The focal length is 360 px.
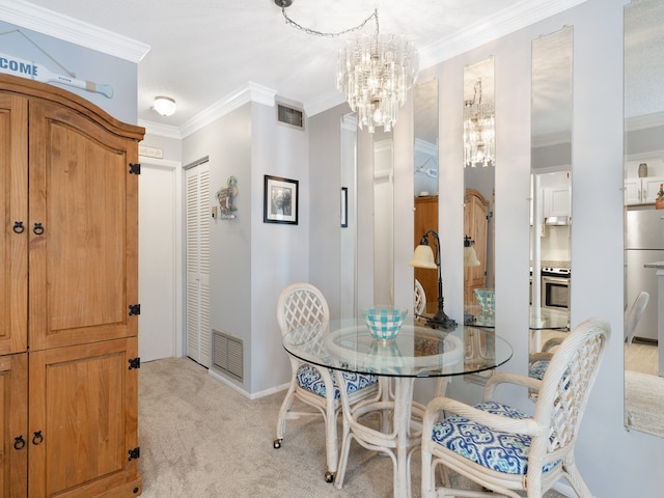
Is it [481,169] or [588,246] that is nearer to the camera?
[588,246]

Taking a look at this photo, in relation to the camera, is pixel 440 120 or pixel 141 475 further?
pixel 440 120

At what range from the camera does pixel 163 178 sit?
4.19 meters

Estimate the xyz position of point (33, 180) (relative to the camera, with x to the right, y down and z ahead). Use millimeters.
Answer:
(-1354, -313, 1637)

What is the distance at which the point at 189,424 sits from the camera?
2656 mm

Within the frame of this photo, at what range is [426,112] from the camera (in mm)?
2498

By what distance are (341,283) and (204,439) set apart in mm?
1542

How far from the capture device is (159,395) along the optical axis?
317cm

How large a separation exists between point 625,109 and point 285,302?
2154mm

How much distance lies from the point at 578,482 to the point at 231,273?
2.80 m

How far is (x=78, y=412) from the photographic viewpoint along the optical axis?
1746 mm

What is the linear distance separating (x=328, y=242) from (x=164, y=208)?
2.17 meters

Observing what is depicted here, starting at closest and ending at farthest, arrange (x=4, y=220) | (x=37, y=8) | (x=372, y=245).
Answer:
(x=4, y=220), (x=37, y=8), (x=372, y=245)

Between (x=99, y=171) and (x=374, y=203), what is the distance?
1.85m

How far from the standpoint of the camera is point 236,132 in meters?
3.31

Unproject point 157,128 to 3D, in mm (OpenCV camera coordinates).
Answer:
(-1934, -1337, 3990)

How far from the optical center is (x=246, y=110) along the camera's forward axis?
317cm

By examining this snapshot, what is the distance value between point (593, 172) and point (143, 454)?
305 centimetres

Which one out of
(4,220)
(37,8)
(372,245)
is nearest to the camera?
(4,220)

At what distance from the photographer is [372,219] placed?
291 centimetres

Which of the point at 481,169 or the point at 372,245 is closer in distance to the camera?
the point at 481,169

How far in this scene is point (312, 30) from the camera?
224cm

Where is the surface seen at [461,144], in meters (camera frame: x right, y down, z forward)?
(0.83, -0.67, 2.32)
